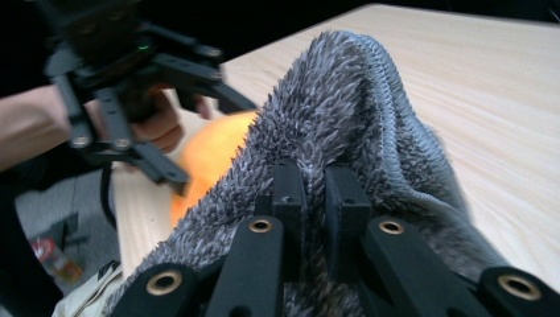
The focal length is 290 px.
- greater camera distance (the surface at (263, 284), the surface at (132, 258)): surface at (132, 258)
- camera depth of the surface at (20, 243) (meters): 0.36
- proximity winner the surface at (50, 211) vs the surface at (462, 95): surface at (462, 95)
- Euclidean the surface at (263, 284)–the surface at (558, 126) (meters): 0.33
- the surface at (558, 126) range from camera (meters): 0.25
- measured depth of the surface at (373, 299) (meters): 0.06
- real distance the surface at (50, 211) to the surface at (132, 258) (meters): 1.56
